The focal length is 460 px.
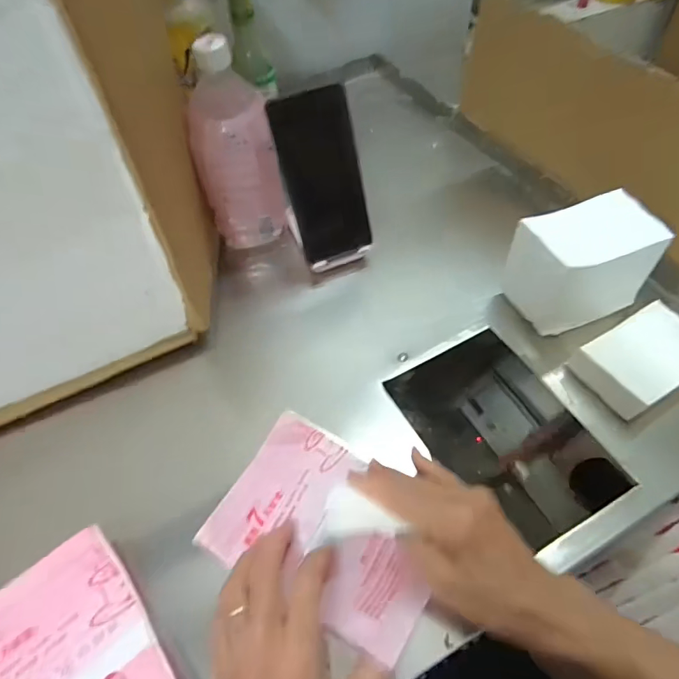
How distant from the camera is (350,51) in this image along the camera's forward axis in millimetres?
699

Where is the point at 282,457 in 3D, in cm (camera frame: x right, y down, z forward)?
(-4.6, 9.5, 37.5)

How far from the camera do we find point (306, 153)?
1.430ft

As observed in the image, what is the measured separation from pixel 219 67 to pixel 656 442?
491 millimetres

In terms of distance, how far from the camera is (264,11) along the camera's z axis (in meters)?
0.651

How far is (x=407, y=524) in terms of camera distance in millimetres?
295

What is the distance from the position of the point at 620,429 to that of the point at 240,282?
0.403m

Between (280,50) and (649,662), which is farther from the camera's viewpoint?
(280,50)

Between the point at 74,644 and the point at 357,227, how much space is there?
0.411m

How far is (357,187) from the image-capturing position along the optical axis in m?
0.467

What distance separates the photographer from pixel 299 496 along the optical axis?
1.179ft

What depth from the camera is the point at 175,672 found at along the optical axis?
0.291 m

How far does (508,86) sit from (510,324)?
0.952ft

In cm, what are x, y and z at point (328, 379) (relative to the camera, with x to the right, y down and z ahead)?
(-1.3, 4.6, 54.6)

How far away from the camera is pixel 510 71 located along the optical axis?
1.692ft

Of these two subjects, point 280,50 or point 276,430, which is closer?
point 276,430

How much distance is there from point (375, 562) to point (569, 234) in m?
0.299

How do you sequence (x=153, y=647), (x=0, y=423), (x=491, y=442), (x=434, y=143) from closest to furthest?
1. (x=153, y=647)
2. (x=0, y=423)
3. (x=491, y=442)
4. (x=434, y=143)

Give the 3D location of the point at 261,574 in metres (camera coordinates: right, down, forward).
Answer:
(-0.049, 0.149, 0.296)

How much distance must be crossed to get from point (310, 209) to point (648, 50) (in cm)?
104.5

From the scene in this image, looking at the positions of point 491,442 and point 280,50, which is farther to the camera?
point 280,50

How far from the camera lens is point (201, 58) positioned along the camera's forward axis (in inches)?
15.82

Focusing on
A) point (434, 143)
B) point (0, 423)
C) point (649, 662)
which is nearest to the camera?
point (649, 662)
